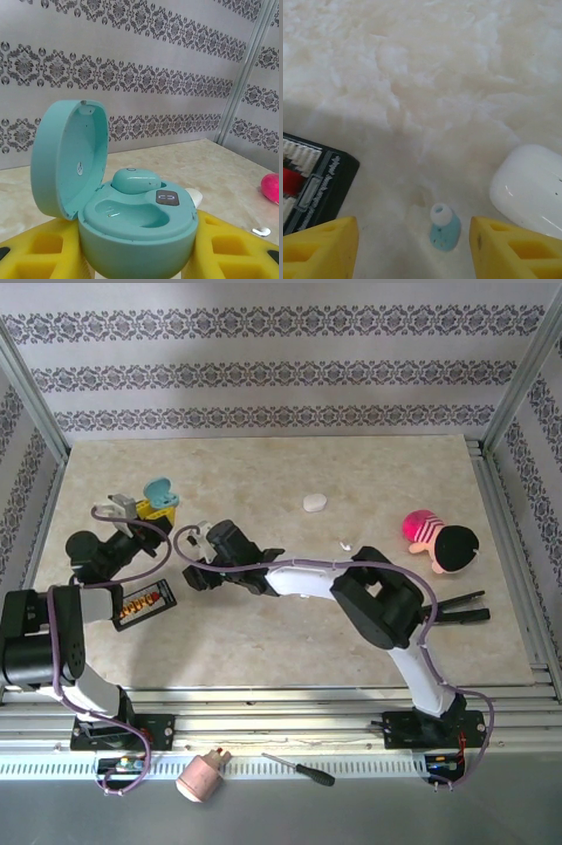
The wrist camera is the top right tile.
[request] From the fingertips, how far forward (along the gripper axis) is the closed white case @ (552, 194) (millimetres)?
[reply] About 21 millimetres.
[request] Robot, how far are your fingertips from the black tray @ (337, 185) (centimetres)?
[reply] About 8.0 centimetres.
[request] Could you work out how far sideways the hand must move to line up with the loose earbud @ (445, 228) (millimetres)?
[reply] 17 millimetres right.
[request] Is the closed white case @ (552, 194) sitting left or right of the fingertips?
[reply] Right.
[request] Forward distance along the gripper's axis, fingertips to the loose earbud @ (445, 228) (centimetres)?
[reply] About 2.3 centimetres.
